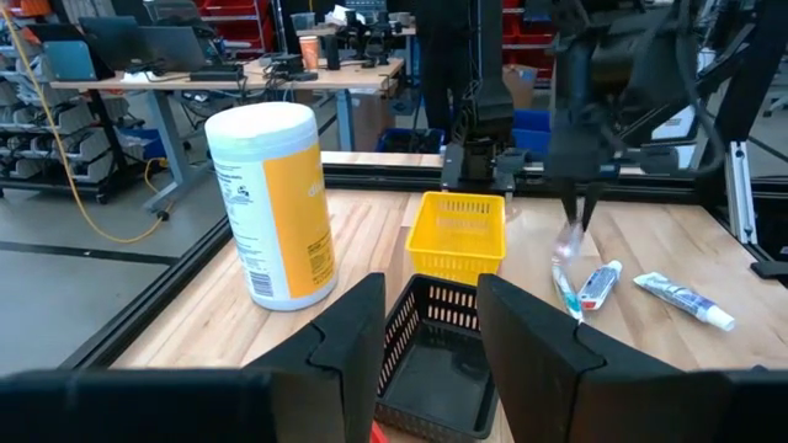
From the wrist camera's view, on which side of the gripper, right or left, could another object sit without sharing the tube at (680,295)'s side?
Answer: left
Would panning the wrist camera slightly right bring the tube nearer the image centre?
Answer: yes
